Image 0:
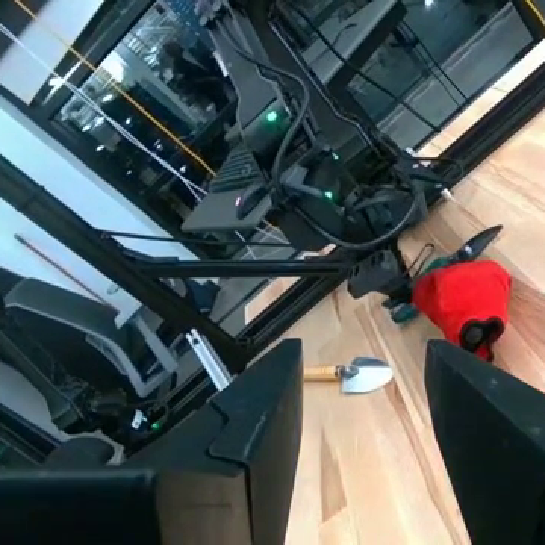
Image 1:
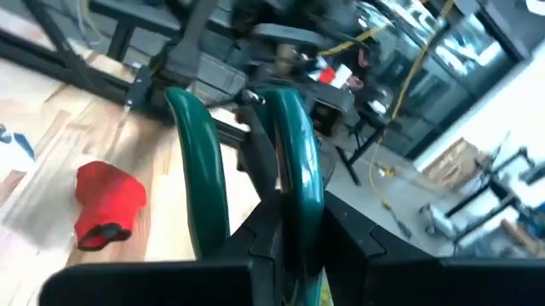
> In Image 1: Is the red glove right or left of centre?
Left.
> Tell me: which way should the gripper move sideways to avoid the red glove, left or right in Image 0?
Left.
